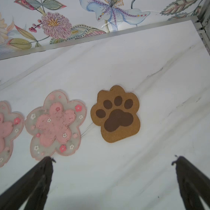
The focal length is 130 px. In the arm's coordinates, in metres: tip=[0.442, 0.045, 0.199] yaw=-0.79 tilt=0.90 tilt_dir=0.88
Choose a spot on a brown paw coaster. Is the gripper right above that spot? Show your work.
Brown paw coaster: pixel (115, 113)
Where the gripper would land: (122, 156)
Gap right in the image ≈ -0.012 m
Gap up in the image ≈ 0.086 m
Image right, in the arm's axes = (cos(yaw), sin(yaw)) = (cos(-0.79), sin(-0.79)) = (0.704, -0.710)
Image up, in the arm's axes = (-sin(yaw), cos(yaw)) = (0.710, 0.704)
Move = gap right × image right + gap up × image up = -0.012 × (0.704, -0.710) + 0.086 × (0.710, 0.704) = (0.053, 0.069) m
Goal = tip + move = (0.442, 0.045) + (0.053, 0.069) = (0.495, 0.114) m
Distance to move = √(0.053² + 0.069²) = 0.087 m
Lined up (within 0.02 m)? 0.087 ≥ 0.02, so no
